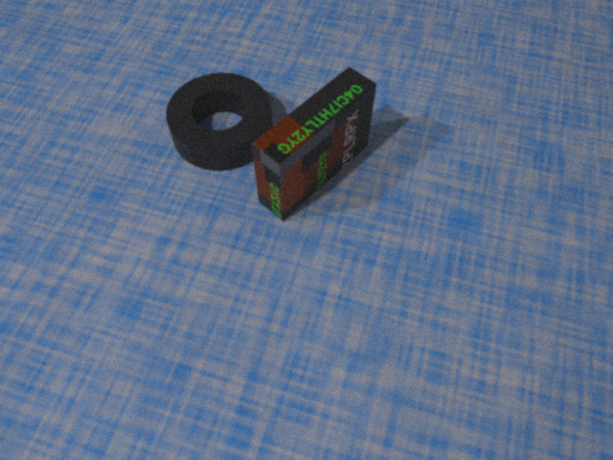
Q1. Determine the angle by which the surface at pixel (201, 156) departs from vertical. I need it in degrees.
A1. 0

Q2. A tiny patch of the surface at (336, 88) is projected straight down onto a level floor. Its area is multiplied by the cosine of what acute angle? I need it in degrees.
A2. 0

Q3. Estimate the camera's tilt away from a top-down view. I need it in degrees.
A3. 31

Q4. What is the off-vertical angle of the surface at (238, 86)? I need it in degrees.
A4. 90

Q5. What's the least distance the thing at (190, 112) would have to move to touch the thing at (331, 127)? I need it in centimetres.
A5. 2.4

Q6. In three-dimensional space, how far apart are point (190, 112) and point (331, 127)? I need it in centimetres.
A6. 9.3

